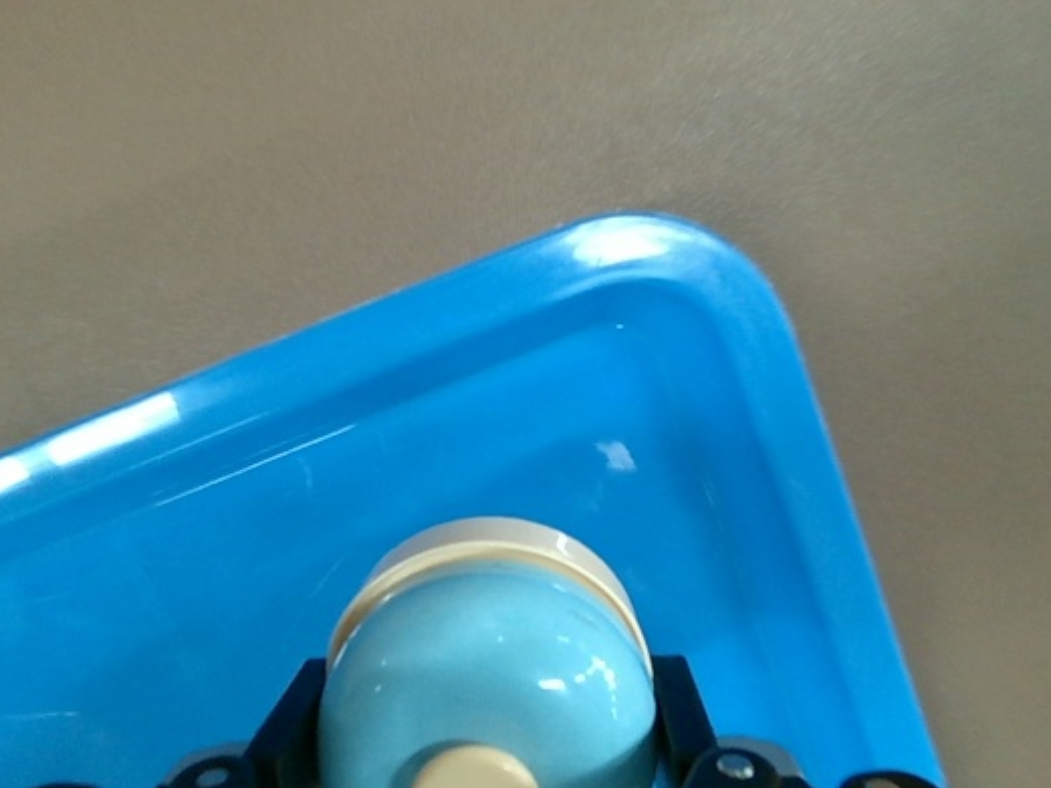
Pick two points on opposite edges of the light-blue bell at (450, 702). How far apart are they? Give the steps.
Real size ≈ 5.5 cm
Edge pixels: (321, 702), (654, 702)
Size in the image = 654 - 321 = 333 px
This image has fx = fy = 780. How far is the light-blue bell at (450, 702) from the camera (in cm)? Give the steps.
Distance = focal length * real size / size in the image = 780 * 5.5 / 333 = 12.9 cm
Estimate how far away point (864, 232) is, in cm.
19.4
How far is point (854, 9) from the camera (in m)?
0.186
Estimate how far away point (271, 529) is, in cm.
19.4
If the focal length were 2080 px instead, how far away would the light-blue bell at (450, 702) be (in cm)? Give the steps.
Distance = focal length * real size / size in the image = 2080 * 5.5 / 333 = 34.4 cm
